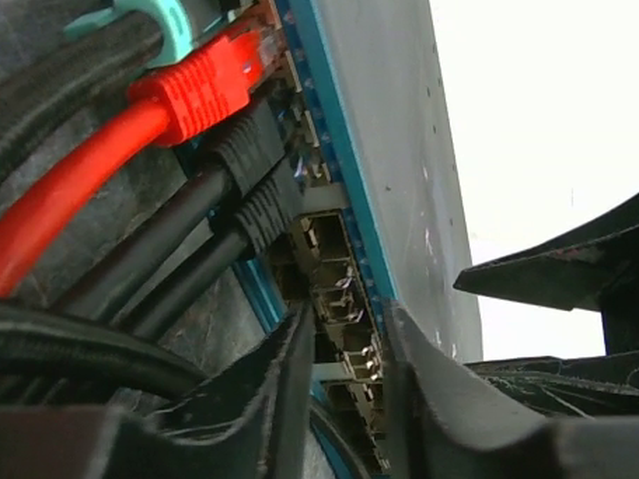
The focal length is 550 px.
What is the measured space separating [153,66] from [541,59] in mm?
624

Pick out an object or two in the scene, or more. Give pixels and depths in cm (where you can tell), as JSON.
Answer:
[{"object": "black plug", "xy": [257, 175], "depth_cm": 10.8}, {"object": "cables", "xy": [37, 335]}]

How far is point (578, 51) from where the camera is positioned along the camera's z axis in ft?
1.985

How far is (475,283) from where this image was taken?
272mm

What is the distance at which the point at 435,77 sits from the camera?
366 mm

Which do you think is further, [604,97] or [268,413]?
[604,97]

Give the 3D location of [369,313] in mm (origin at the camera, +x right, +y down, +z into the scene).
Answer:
(15, 22, 161)

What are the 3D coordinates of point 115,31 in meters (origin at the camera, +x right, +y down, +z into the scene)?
(-0.029, -0.030, 0.079)

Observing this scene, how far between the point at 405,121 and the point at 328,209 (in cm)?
8.7

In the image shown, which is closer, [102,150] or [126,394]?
[102,150]

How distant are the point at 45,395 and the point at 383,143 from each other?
0.374 ft

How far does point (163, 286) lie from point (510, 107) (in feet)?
2.044

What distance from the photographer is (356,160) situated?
0.131 m

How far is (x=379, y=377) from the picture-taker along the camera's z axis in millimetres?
174

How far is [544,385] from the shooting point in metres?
0.219

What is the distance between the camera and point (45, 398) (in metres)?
0.077

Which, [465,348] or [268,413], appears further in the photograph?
[465,348]

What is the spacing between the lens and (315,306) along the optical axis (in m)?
0.165
